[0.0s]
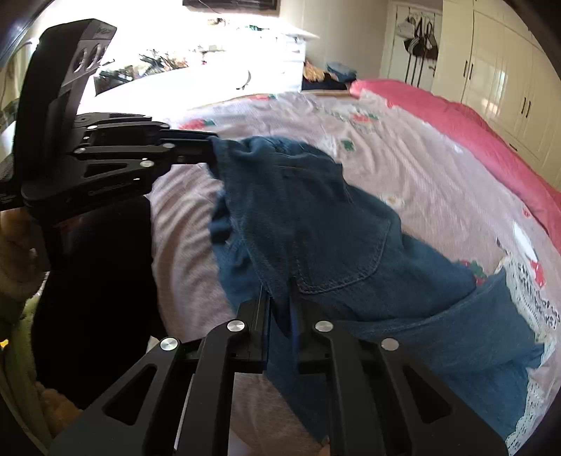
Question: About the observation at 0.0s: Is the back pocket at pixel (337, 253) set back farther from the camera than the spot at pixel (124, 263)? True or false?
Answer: false

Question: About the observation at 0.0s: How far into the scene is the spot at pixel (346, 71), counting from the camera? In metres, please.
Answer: 1.734 meters

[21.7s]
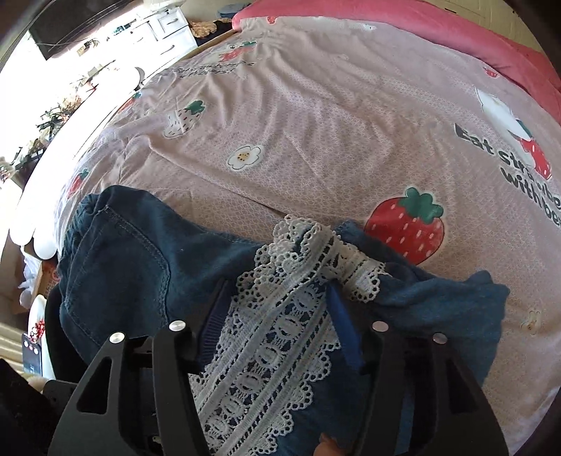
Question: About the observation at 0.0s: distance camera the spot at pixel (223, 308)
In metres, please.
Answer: 0.164 meters

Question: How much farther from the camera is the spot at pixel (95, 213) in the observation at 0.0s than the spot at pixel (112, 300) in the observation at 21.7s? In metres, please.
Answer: 0.041 meters

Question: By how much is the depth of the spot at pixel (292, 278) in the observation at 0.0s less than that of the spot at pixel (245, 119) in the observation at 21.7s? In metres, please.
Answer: 0.103 meters

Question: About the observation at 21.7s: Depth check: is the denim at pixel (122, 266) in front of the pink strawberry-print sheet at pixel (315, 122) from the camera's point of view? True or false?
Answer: true

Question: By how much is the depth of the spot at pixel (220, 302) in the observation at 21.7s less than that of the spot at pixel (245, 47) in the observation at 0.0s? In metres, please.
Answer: 0.936 meters

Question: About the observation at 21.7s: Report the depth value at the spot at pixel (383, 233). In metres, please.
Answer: 0.133 meters

